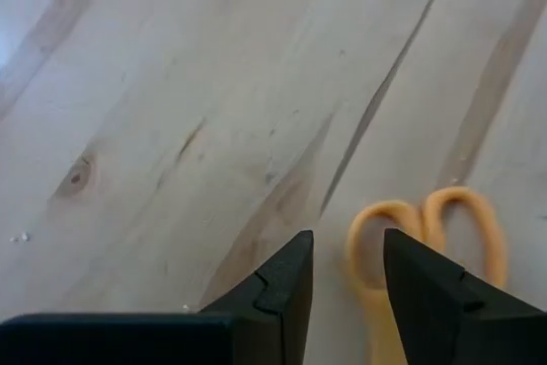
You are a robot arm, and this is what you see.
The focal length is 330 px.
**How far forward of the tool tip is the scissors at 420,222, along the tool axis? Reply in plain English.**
1.2 cm.

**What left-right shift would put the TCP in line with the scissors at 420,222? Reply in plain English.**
It comes to 2.7 cm right.

